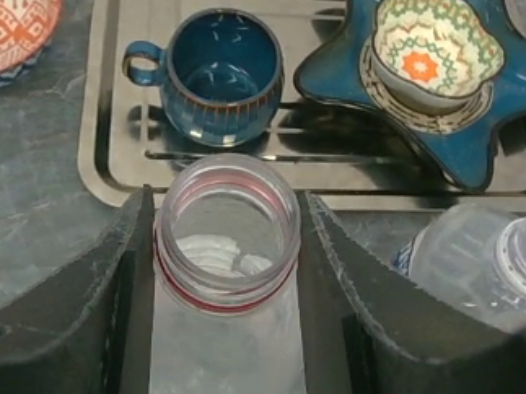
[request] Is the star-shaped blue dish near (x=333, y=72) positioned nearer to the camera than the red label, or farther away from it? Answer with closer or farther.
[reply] farther
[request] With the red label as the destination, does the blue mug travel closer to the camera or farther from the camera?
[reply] closer
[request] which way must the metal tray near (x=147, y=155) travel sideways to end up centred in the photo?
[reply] right
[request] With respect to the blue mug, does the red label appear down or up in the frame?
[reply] down
